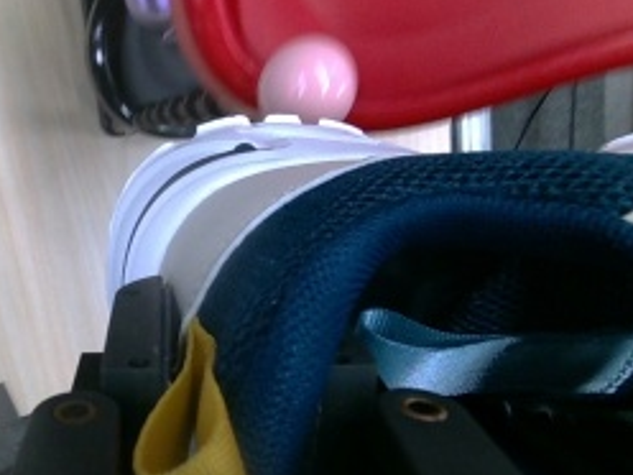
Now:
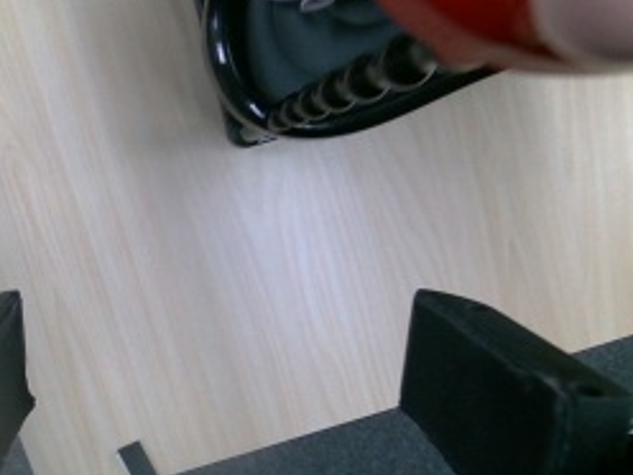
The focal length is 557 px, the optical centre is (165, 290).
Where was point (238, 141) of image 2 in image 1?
[109, 130]
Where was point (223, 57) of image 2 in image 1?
[101, 61]
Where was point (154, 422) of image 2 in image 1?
[18, 367]
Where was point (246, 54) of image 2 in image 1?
[120, 65]
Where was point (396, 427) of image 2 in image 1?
hidden
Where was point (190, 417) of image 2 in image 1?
[50, 363]
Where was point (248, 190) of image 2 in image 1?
[114, 173]
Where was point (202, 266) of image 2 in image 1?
[70, 234]
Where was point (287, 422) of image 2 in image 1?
hidden
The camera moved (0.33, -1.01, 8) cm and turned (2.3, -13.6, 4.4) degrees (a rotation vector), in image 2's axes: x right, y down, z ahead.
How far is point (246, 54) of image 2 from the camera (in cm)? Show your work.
In image 1: (120, 65)
Lens distortion: small
Corrected for the turn = (120, 65) rotated by (-2.3, 13.6, -4.4) degrees = (236, 89)
Shift in y = 89 - 54 = 35 px
Pixels from centre = 89 - 290 = -201 px
Depth = (focal length * move down - pixels from centre * move ahead) / shift = (557 * (-1.01) - (-201) * 8) / 35 = (-562.57 - (-1608)) / 35 = 1045.43 / 35 = 29.9 cm
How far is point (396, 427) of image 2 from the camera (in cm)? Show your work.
In image 1: hidden, so can't triangulate
Estimated depth: about 117.7 cm
